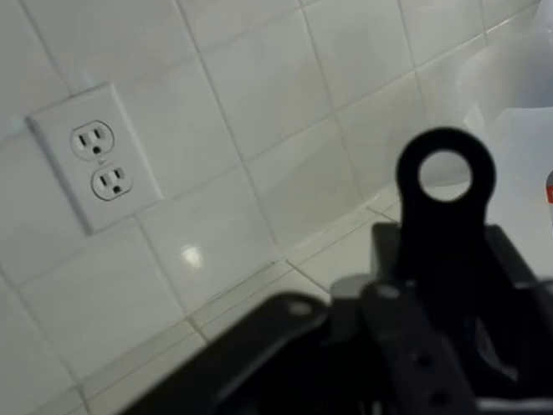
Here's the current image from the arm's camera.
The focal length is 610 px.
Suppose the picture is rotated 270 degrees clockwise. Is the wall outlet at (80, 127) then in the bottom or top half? Bottom
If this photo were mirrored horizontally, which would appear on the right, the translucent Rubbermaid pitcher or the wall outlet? The wall outlet
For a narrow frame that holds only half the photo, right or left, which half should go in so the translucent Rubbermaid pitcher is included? Right
